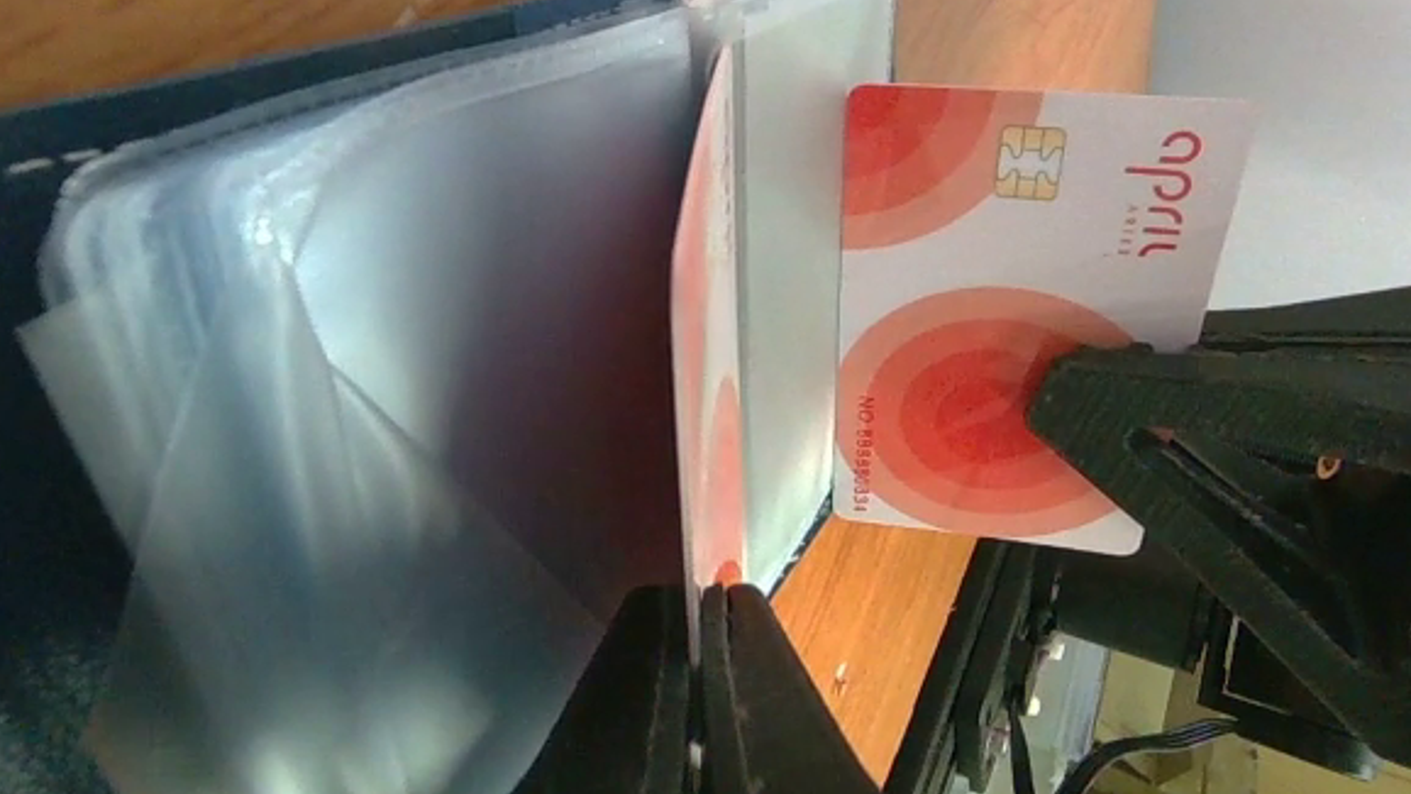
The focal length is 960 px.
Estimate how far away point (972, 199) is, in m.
0.143
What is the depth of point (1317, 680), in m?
0.148
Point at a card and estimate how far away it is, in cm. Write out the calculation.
Location: (1021, 225)
Endpoints: (840, 309), (1199, 328)
Size in pixels = √((1199 - 840)² + (328 - 309)²) = 360 px
Physical size ≈ 5.3 cm
Depth = focal length × physical size / size in pixels = 960 × 5.3 / 360 = 14.1 cm
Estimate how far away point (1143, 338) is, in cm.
14.4
